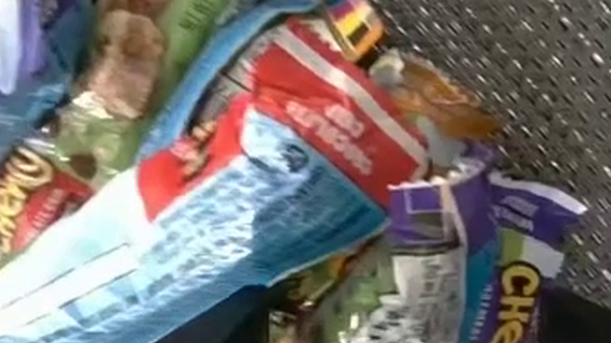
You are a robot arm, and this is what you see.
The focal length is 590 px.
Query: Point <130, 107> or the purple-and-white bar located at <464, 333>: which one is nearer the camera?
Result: the purple-and-white bar located at <464, 333>
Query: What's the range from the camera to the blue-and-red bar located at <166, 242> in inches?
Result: 4in
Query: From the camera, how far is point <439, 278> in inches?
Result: 3in
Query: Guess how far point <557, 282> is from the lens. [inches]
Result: 5in
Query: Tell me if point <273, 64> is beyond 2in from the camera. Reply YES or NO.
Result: YES
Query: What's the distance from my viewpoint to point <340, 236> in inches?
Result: 4in
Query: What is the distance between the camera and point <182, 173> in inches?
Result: 4in
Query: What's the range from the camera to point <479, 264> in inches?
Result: 4in
